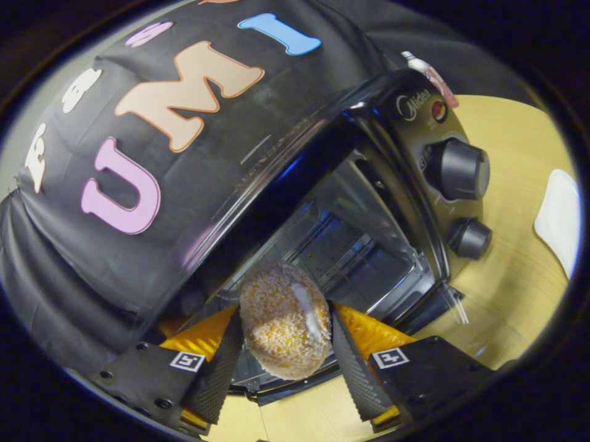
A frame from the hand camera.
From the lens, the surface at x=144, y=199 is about 466 mm away.
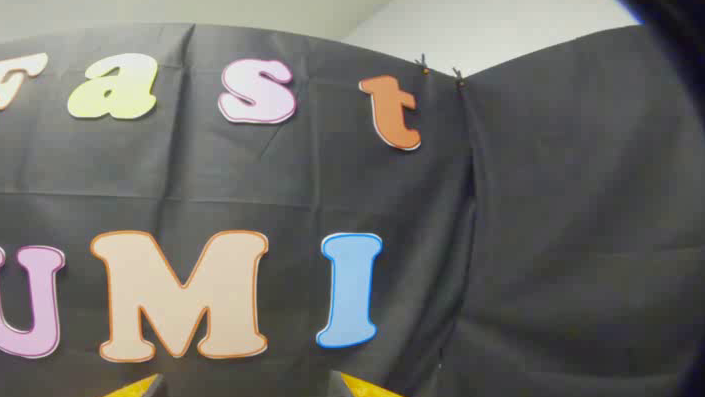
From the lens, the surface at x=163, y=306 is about 519 mm away.
